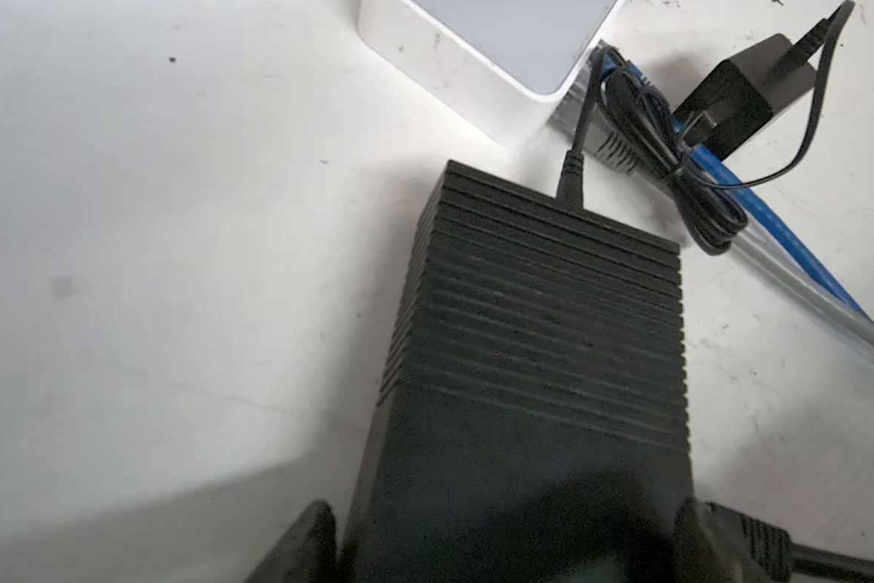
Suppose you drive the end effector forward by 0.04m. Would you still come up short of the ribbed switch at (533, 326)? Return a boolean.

false

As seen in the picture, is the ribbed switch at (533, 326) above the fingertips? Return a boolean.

true

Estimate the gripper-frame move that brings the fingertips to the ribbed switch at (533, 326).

right: 0.008m, up: 0.026m and forward: 0.022m

